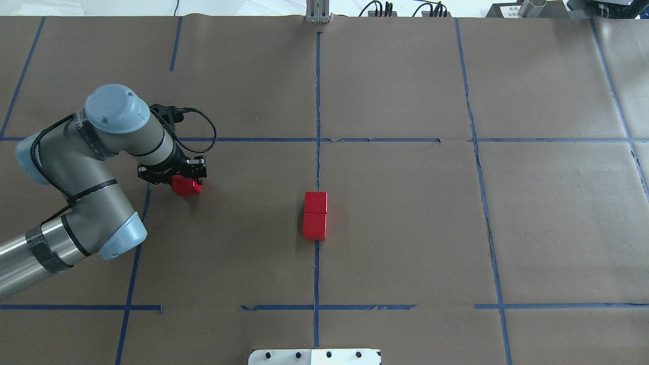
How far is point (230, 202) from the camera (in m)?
0.836
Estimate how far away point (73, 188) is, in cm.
52.6
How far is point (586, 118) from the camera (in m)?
0.930
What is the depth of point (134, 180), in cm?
85.5
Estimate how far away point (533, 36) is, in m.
1.022
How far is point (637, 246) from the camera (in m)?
0.812
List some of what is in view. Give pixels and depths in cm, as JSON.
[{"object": "aluminium profile post", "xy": [317, 11], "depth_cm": 99.2}]
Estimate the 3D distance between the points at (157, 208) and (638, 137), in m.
1.202
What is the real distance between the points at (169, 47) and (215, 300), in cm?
70.3
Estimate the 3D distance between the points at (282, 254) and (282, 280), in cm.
5.5
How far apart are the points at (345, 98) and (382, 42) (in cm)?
21.7
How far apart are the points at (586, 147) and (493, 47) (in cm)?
36.1
